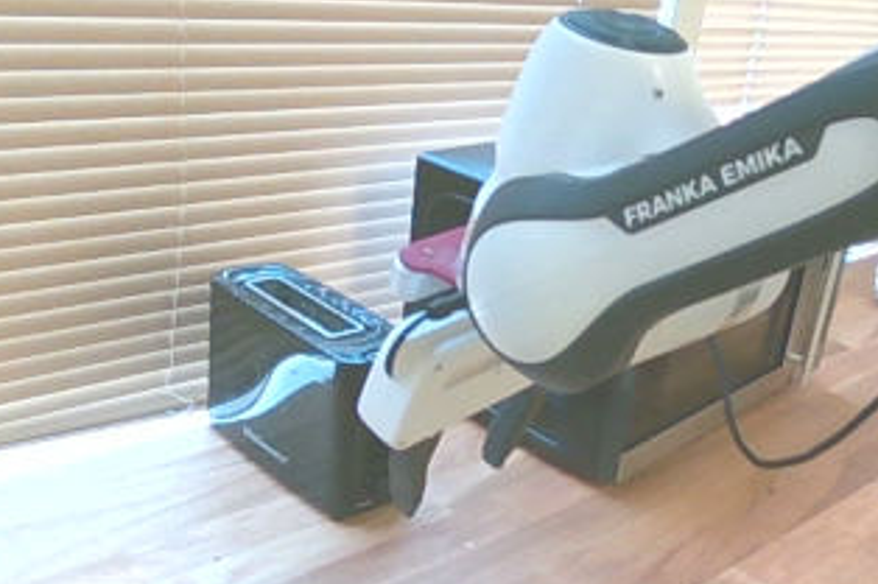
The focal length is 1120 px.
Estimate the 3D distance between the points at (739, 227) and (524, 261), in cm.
10.1
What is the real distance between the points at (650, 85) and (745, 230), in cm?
15.2
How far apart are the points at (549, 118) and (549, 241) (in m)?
0.116
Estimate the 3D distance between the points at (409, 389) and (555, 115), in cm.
16.9
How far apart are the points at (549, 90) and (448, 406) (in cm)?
19.8
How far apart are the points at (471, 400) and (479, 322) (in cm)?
17.3
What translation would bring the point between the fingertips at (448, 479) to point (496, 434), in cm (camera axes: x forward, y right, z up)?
1.5, 3.2, 3.0
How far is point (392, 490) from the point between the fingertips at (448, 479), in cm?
5.1
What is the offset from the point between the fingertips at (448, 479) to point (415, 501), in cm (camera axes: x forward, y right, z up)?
-4.8, -1.6, -1.0
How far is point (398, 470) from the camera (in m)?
0.716
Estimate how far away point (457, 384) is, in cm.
64.6
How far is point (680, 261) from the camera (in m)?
0.442
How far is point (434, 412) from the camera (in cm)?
64.6
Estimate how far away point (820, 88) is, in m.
0.399
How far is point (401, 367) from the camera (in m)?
0.613
